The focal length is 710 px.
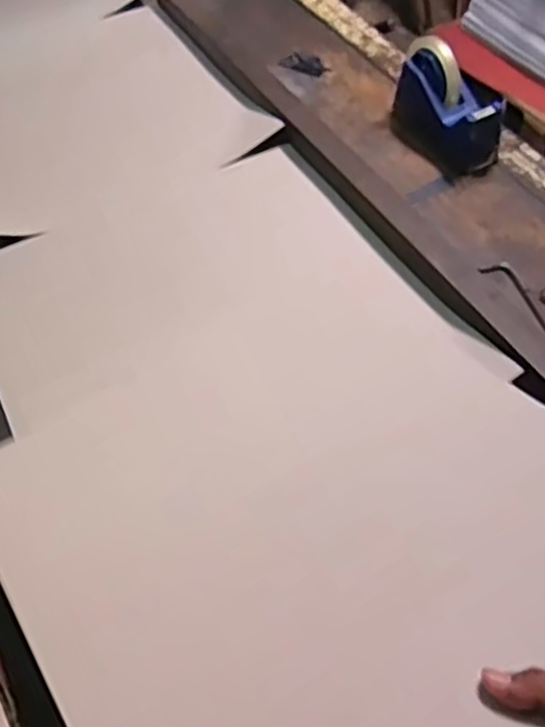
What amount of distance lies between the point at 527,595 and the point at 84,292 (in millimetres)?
556

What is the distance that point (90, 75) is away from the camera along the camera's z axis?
1.02 m

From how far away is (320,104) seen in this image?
997 millimetres

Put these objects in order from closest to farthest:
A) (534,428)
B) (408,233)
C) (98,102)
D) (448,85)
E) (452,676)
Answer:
(534,428), (452,676), (408,233), (448,85), (98,102)

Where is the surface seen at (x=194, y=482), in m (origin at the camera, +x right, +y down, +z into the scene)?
(-0.087, 0.129, 0.800)

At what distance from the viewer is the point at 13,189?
2.853 feet

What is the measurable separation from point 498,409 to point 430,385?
0.07 metres

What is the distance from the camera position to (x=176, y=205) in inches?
33.31

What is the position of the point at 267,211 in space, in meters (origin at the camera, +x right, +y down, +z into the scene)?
(-0.006, -0.175, 0.802)

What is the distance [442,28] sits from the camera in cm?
246.9

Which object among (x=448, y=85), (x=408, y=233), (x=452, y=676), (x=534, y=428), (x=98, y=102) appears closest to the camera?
(x=534, y=428)

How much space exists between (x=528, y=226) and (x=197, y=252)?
0.39 m

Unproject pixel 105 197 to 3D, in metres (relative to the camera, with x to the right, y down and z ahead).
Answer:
(-0.206, -0.205, 0.861)

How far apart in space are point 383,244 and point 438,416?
229 mm

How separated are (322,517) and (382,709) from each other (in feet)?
0.61

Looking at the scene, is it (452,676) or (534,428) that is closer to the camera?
(534,428)

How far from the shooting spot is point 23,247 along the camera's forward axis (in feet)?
2.69

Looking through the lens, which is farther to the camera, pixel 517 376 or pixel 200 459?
pixel 200 459

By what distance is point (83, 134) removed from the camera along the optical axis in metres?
0.93

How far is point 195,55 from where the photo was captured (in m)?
1.03

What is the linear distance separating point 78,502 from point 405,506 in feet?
1.15

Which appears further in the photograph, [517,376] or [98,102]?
[98,102]

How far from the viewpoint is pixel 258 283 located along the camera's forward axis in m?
0.77
